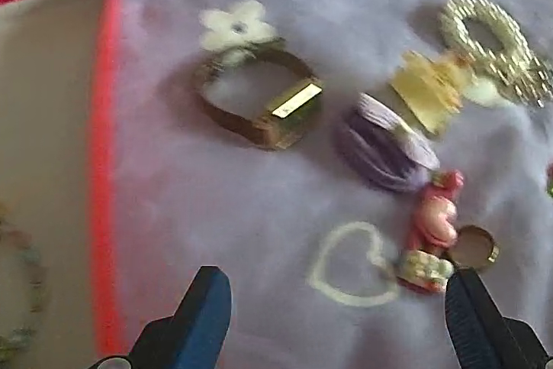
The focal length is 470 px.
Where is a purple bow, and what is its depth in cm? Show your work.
Position in the image: (380, 144)
Edge pixels: (341, 115), (430, 183)
Size in the image = √((430 - 341)² + (183 - 115)²) = 112 px
True size ≈ 5.2 cm
Distance = focal length × true size / size in the image = 470 × 5.2 / 112 = 21.8 cm
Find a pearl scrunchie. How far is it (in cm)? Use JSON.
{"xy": [487, 33], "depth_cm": 28.4}
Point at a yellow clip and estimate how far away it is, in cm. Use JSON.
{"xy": [428, 89], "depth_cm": 22.7}
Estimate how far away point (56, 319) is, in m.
0.150
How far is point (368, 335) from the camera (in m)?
0.168
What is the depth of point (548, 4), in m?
0.311
